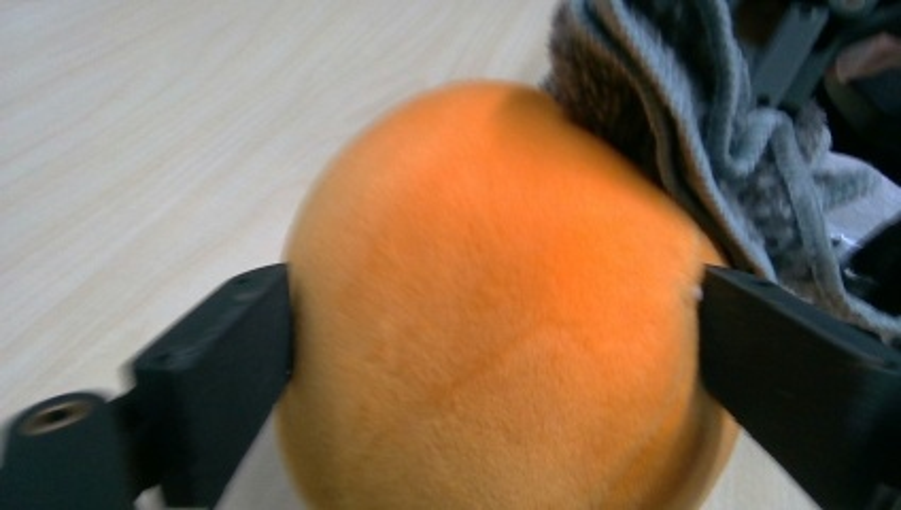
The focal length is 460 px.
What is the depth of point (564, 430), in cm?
8.1
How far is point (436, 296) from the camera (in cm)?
8.8
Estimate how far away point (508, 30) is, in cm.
36.6
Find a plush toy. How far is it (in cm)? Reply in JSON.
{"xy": [489, 309], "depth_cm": 9.2}
